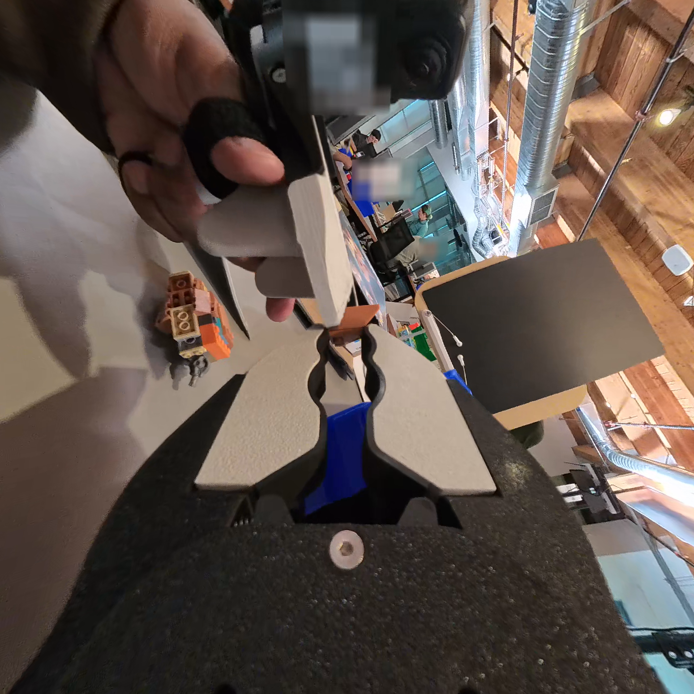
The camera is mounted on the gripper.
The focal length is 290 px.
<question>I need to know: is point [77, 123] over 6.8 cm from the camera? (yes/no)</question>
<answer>Yes.</answer>
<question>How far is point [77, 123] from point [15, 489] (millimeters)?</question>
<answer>About 185 mm.</answer>
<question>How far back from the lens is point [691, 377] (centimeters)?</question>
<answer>About 330.4 cm.</answer>
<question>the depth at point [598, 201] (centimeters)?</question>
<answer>About 299.1 cm.</answer>
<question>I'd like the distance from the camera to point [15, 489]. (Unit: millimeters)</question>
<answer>About 126 mm.</answer>
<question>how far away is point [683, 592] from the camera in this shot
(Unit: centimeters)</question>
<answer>About 447.5 cm.</answer>
